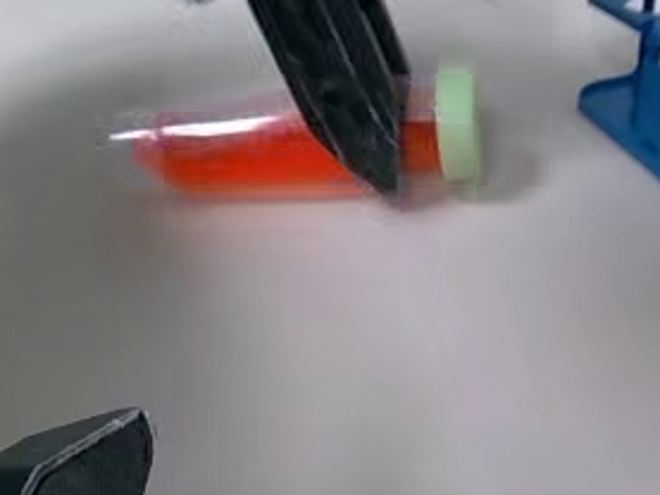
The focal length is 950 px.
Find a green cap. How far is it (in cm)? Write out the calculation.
Pixel: (456, 105)
Edge pixels: (452, 66), (462, 183)
Span in the image = √((462 − 452)² + (183 − 66)²) = 117 px
Physical span ≈ 3.6 cm
Depth = focal length × physical span ÷ span in the image = 950 × 3.6 ÷ 117 = 29.2 cm
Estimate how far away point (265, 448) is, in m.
0.209
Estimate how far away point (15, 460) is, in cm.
7.7
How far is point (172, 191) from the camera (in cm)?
31.2
